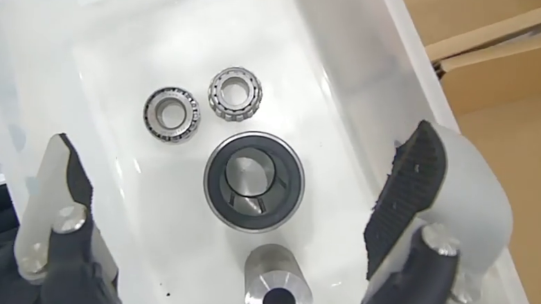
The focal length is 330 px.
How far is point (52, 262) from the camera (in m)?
0.076
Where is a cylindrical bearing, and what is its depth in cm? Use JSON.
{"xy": [171, 112], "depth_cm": 23.3}
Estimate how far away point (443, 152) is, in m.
0.084
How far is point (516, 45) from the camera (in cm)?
16.8
